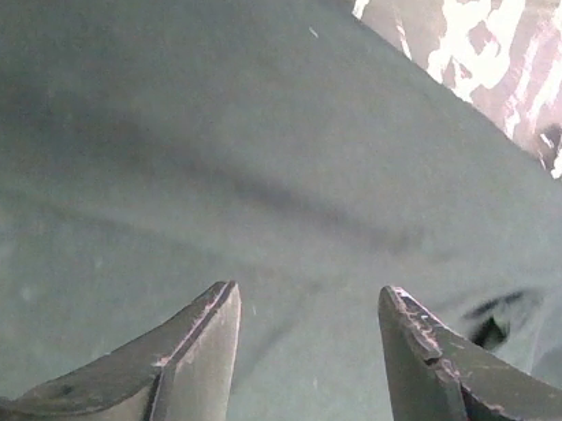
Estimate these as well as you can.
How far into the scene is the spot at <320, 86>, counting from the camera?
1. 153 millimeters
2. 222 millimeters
2.
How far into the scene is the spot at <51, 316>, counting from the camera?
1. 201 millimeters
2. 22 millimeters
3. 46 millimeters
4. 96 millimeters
1.
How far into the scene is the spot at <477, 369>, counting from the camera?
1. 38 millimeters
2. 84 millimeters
2.
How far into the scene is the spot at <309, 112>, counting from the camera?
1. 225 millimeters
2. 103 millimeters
1.
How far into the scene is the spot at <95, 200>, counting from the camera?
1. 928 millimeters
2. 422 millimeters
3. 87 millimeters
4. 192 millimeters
4.
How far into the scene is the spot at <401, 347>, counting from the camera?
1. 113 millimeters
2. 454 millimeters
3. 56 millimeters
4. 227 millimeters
1.
